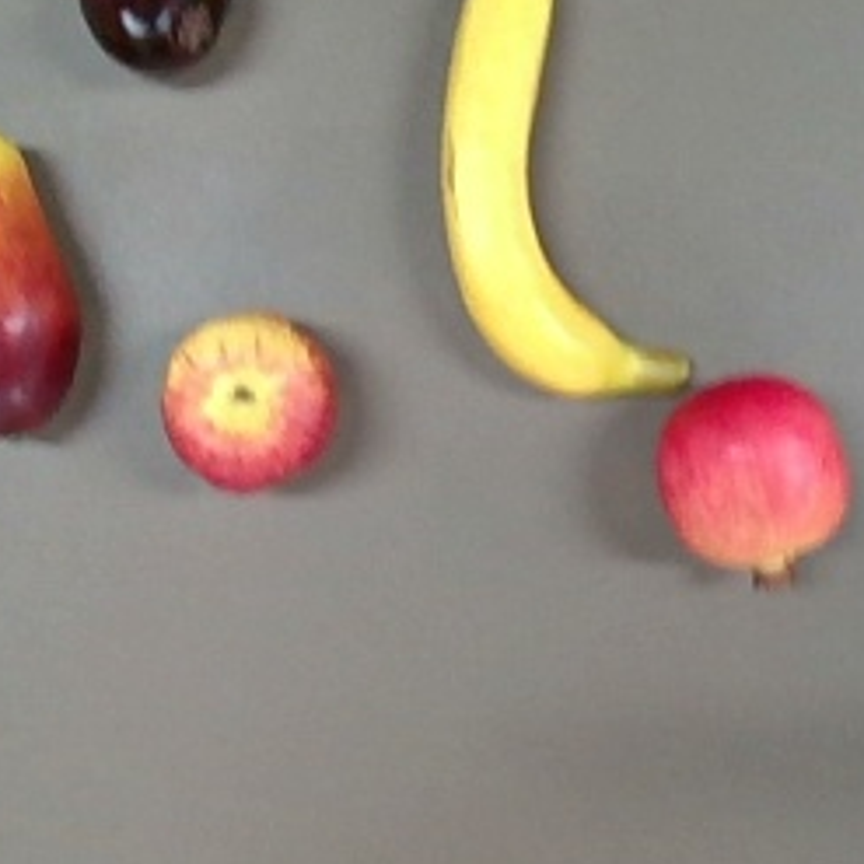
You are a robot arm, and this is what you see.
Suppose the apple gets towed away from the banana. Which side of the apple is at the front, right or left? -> left
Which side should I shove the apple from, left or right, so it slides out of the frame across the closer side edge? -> right
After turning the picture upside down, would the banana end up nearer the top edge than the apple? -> no
